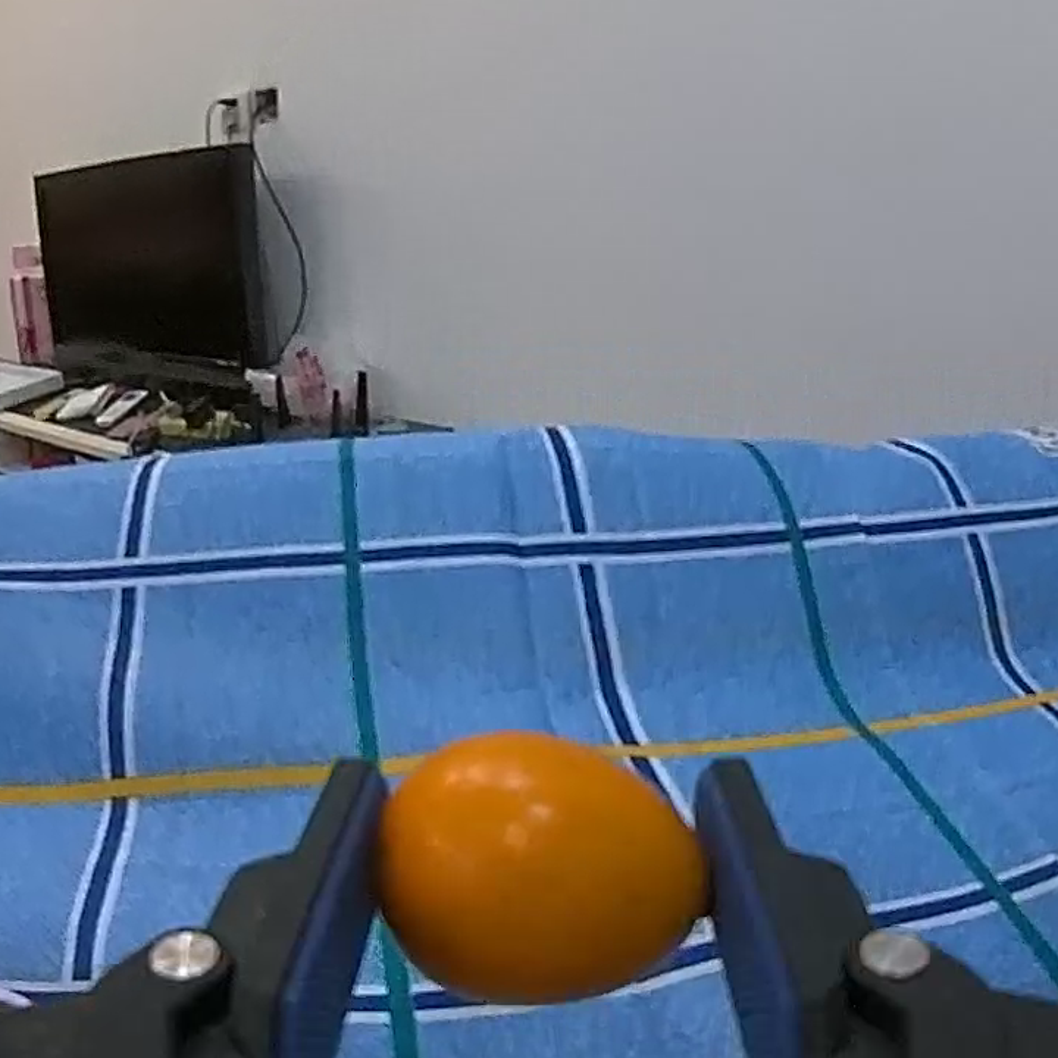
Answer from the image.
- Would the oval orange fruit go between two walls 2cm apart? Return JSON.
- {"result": false}
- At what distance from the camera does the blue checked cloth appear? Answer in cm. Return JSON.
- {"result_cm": 30.1}
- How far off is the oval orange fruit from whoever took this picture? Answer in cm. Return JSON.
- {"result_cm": 9.4}
